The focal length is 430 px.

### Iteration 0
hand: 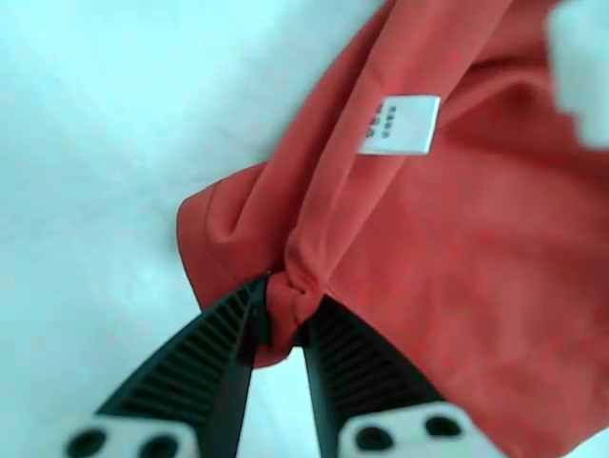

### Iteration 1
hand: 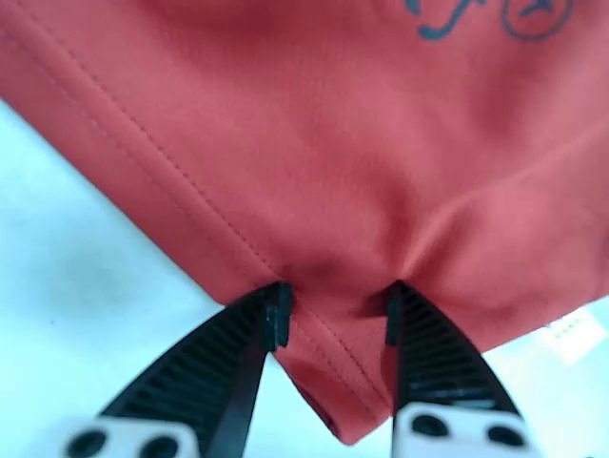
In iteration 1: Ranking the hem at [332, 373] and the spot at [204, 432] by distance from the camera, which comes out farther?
The hem at [332, 373].

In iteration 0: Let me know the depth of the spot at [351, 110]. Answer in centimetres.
12.4 centimetres.

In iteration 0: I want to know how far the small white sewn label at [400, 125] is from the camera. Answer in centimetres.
12.6 centimetres.

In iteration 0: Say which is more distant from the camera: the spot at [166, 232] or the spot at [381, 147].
The spot at [166, 232].

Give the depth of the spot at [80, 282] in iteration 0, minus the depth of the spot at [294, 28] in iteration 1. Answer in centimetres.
6.5 centimetres.

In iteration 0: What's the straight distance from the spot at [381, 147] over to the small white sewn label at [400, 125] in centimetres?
0.8 centimetres.

